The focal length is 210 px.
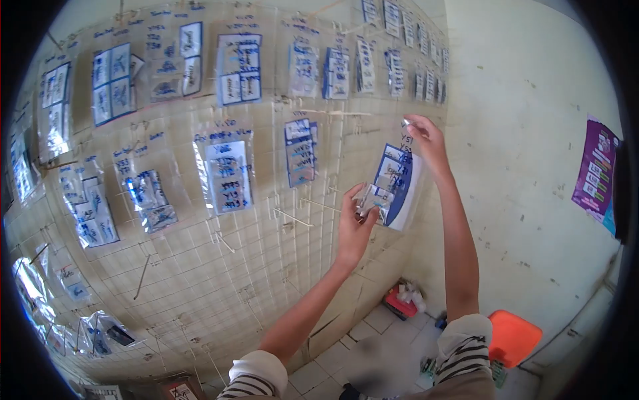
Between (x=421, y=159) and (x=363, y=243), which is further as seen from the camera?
(x=421, y=159)

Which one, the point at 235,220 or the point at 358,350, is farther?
the point at 358,350

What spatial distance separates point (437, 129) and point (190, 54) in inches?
17.91

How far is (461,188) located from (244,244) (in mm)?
1463

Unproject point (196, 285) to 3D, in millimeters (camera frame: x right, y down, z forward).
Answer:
(-322, 248, 437)

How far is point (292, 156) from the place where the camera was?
483 mm

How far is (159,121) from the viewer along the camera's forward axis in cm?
27.3

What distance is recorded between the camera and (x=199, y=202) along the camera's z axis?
1.229 feet

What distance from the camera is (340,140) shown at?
60.3 centimetres

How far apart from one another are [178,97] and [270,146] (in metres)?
0.238

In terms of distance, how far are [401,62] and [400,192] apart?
1.917 feet

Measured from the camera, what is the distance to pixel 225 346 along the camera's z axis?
578 mm

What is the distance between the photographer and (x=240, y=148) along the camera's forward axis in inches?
14.72

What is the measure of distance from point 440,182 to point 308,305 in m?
0.292

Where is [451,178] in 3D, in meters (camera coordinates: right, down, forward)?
(0.223, -0.023, 0.288)

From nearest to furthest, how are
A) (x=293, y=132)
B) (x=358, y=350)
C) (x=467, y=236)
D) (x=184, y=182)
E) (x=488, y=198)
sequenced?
(x=467, y=236) → (x=184, y=182) → (x=293, y=132) → (x=488, y=198) → (x=358, y=350)

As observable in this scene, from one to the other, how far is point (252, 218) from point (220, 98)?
29.4cm

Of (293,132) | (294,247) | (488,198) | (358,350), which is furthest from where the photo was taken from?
(358,350)

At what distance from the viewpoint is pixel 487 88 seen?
849 mm

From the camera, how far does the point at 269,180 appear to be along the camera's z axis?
0.493 m

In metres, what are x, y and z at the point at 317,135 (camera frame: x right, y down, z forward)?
(0.001, -0.142, 0.502)

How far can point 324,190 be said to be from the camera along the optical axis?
64.7 cm

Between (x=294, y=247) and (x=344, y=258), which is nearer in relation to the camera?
(x=344, y=258)
